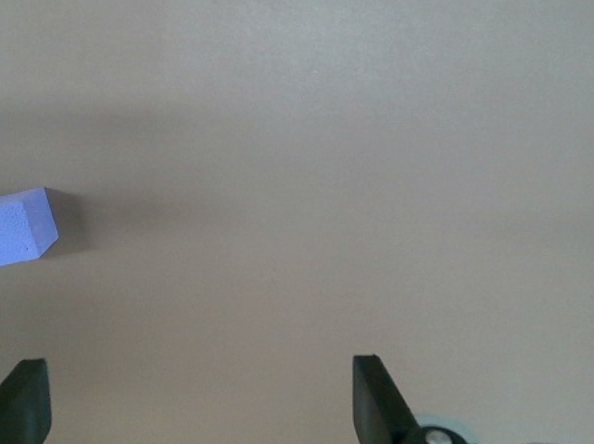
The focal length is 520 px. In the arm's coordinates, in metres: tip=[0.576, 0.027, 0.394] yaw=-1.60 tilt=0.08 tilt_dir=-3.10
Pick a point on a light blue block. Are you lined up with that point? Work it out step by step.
Light blue block: at (12, 227)
Where the gripper would land: (220, 159)
Offset right in the picture: about -0.201 m
Offset up in the picture: about -0.051 m
Picture right, in the arm's axes = (cos(yaw), sin(yaw)) = (cos(-1.60), sin(-1.60)) = (-0.029, -1.000)
Picture up, in the arm's axes = (-sin(yaw), cos(yaw)) = (1.000, -0.029)
Move = offset right * picture right + offset up * picture up = -0.201 * (-0.029, -1.000) + (-0.051) * (1.000, -0.029) = (-0.045, 0.202) m
Goal = tip + move = (0.576, 0.027) + (-0.045, 0.202) = (0.531, 0.229) m
Length of the move = sqrt((-0.045)^2 + 0.202^2) = 0.207 m
Lined up (within 0.02 m)? 0.207 >= 0.02, so no
